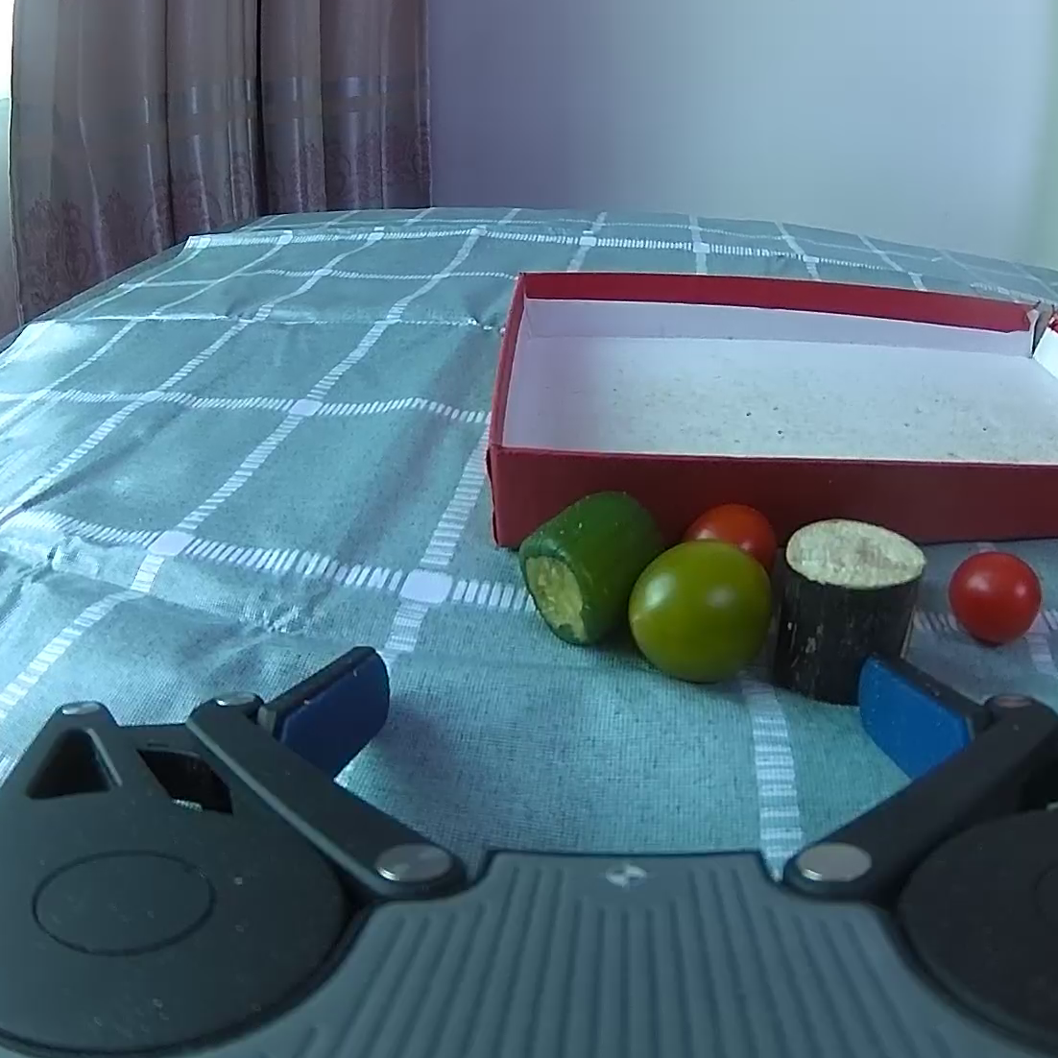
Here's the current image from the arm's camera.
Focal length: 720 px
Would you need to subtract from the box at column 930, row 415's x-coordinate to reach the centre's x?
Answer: yes
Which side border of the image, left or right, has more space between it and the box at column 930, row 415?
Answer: left
